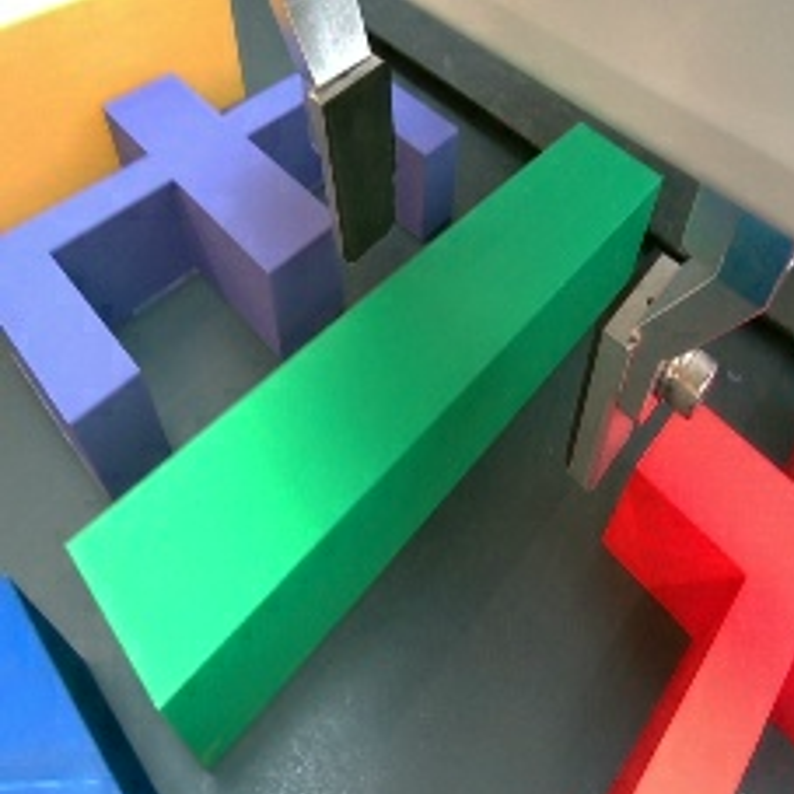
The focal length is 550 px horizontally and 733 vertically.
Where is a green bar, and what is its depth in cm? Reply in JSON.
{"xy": [225, 571], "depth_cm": 11.5}
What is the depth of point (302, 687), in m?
0.142
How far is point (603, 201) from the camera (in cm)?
18.8
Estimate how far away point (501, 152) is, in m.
0.263
